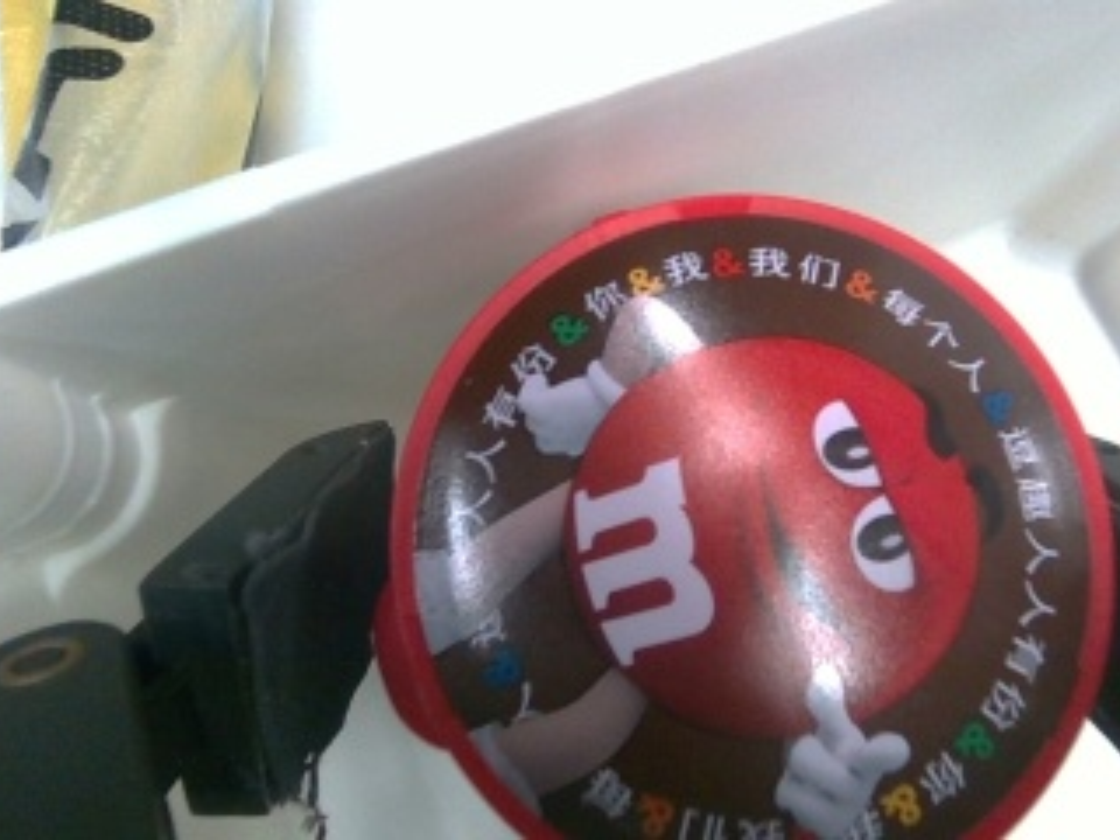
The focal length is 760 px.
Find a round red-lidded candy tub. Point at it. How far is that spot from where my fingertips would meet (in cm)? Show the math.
Where the fingertips would meet: pixel (692, 463), depth ≈ 11.2 cm
Round red-lidded candy tub: pixel (743, 621), depth ≈ 6.3 cm
Forward = object depth - fingertip depth = 6.3 - 11.2 = -4.9 cm
Right of the fingertips ≈ 0.0 cm
Down from the fingertips ≈ 1.0 cm
Total distance = sqrt(forward^2 + right^2 + down^2) = sqrt((-4.9)^2 + 0.0^2 + 1.0^2) = 5.0 cm
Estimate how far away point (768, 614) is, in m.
0.063
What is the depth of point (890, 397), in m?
0.067
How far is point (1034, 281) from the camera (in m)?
0.153
